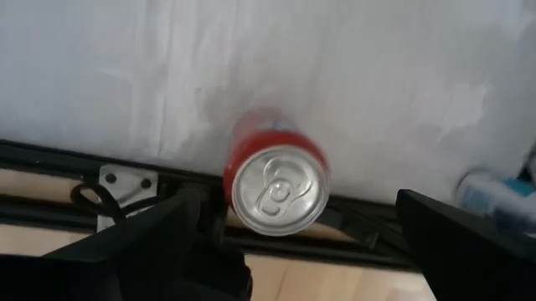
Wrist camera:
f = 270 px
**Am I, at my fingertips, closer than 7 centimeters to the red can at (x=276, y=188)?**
yes

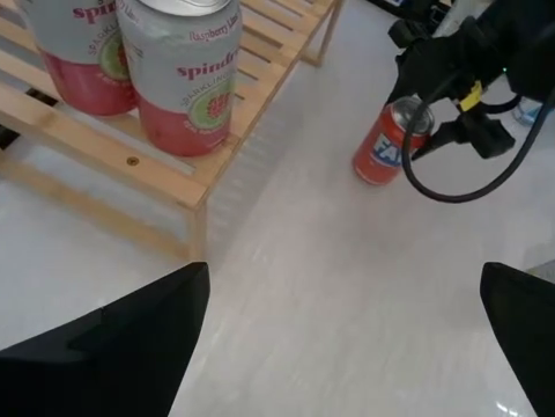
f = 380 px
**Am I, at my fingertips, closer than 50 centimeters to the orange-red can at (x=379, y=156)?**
yes

